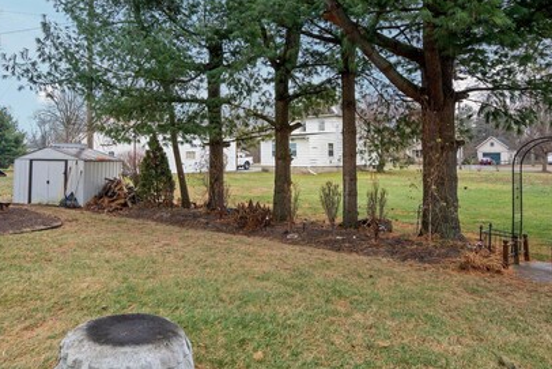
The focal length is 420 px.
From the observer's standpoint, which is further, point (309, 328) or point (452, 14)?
point (452, 14)

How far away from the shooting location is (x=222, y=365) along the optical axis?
3006mm

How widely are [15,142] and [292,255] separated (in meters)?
28.8

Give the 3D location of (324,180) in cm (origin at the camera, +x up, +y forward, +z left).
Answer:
(27, 2583, -280)

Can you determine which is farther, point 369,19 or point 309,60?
point 309,60

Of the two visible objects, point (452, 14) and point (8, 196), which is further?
point (8, 196)

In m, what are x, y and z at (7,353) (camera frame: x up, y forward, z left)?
(-1.31, 3.02, 2.08)

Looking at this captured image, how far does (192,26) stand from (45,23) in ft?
11.1

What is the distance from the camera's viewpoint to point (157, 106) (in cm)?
935

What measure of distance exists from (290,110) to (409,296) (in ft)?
21.6

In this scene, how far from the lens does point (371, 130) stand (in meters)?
9.92

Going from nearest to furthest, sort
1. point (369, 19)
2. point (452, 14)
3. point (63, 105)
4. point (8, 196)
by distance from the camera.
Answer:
point (452, 14) < point (369, 19) < point (8, 196) < point (63, 105)

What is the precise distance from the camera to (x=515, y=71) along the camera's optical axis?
767 cm

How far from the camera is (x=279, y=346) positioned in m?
3.33

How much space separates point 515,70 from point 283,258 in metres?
5.21

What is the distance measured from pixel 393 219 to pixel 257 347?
8.99 m

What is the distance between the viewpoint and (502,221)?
11.6 meters

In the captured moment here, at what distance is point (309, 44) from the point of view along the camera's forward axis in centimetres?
904

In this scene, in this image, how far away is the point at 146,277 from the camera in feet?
16.6

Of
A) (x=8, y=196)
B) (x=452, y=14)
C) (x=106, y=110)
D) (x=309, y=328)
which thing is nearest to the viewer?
(x=309, y=328)

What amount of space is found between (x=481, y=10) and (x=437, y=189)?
344 centimetres

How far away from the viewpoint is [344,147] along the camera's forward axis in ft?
28.9

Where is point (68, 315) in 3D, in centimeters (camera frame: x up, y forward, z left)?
(-124, 378, 198)
